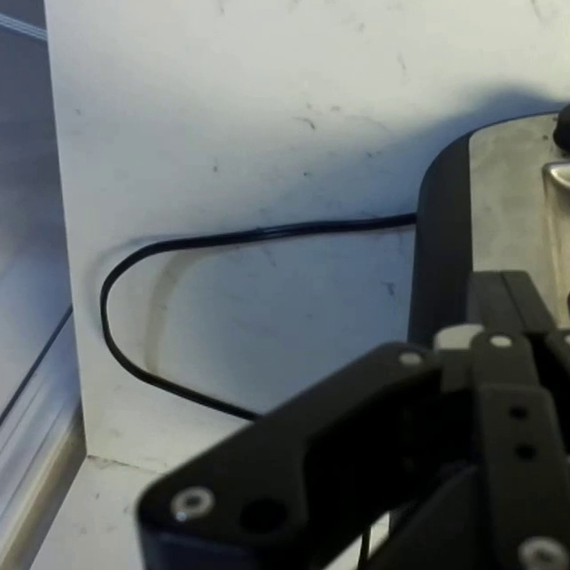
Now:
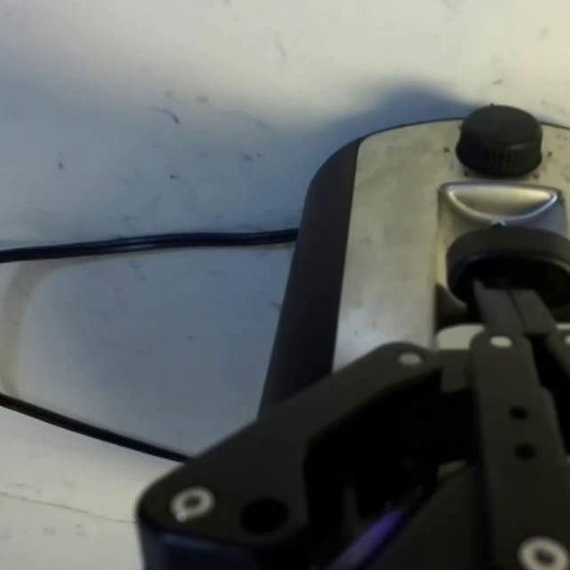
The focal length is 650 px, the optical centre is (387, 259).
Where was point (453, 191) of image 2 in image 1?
[554, 169]
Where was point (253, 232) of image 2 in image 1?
[371, 219]
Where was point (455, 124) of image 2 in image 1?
[550, 117]
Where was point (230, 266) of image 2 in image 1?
[348, 250]
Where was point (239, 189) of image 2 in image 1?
[361, 182]
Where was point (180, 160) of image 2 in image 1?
[313, 159]
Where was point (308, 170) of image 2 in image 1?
[419, 164]
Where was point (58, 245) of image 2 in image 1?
[208, 236]
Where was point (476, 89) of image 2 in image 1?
[565, 88]
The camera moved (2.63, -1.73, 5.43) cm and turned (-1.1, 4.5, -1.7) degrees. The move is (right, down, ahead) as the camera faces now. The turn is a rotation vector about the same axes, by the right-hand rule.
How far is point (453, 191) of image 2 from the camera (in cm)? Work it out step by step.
Same point in image 1: (554, 169)
Lens distortion: small
With the camera's turn undone = (554, 169) rotated by (1.1, -4.5, 1.7) degrees = (504, 162)
Shift in x = 504 - 453 = 51 px
Pixels from centre = 504 - 387 = 117 px
Depth = (focal length · move right - pixels from centre · move ahead) / shift = (650 · 2.63 - 117 · 5.43) / 51 = (1709.5 - 635.31) / 51 = 1074.19 / 51 = 21.1 cm
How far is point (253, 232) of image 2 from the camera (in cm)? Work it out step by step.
Same point in image 1: (371, 219)
Lens distortion: small
With the camera's turn undone = (371, 219) rotated by (1.1, -4.5, 1.7) degrees = (321, 205)
Shift in x = 321 - 253 = 68 px
Pixels from centre = 321 - 387 = -66 px
Depth = (focal length · move right - pixels from centre · move ahead) / shift = (650 · 2.63 - (-66) · 5.43) / 68 = (1709.5 - (-358.38)) / 68 = 2067.88 / 68 = 30.4 cm
